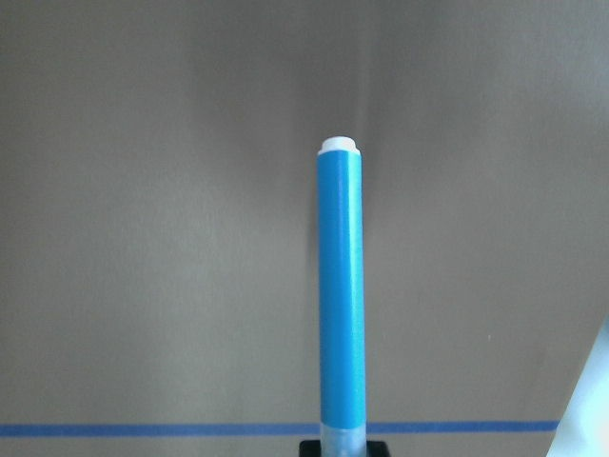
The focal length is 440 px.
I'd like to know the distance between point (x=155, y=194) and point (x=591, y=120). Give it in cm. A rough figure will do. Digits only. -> 23
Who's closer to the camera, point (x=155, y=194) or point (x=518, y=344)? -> point (x=155, y=194)
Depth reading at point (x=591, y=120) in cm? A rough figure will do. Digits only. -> 23
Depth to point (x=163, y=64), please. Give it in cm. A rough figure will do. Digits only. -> 19
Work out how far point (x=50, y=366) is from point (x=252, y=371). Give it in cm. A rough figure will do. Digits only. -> 11
